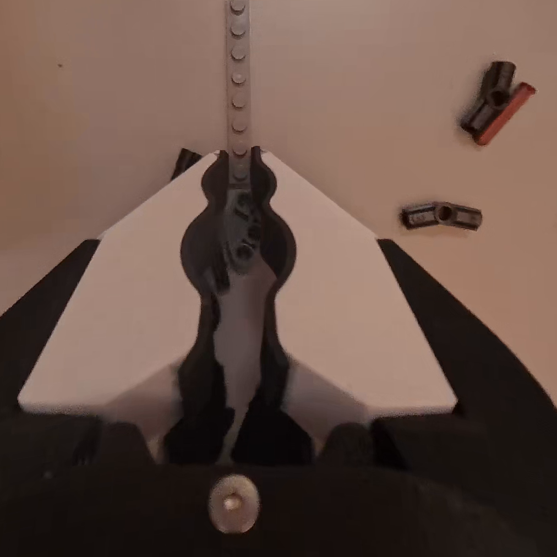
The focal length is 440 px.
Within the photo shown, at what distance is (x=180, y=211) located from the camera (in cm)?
10.0

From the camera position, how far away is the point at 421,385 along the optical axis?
0.073 meters

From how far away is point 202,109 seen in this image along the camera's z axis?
0.479 ft

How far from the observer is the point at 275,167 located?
0.117 metres

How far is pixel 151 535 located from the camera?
52 mm

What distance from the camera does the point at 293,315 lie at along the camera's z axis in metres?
0.081

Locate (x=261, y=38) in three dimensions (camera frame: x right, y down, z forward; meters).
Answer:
(-0.006, -0.084, 0.141)

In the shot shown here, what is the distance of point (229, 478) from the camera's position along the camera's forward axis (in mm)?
57

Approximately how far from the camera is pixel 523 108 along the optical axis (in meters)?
0.150

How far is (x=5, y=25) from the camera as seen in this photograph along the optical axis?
13.6 cm

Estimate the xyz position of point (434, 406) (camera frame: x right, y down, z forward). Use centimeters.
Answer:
(2.2, 1.7, 7.1)

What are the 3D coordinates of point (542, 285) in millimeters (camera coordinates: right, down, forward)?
(89, 0, 163)
